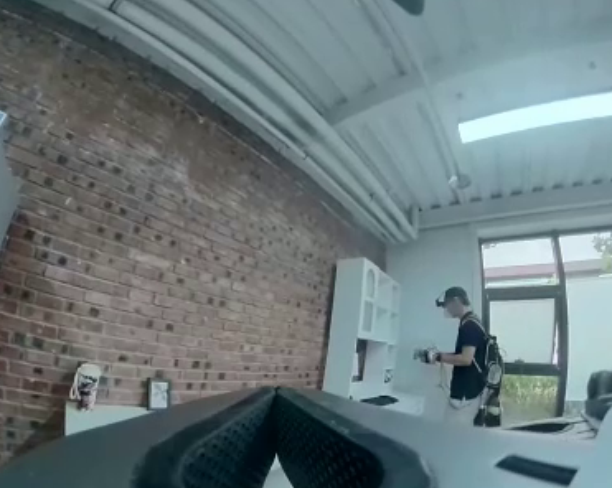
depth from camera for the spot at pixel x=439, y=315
257 cm.
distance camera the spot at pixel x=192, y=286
116 cm.
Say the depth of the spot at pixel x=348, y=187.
223 cm.
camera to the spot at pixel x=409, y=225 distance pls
269 cm.
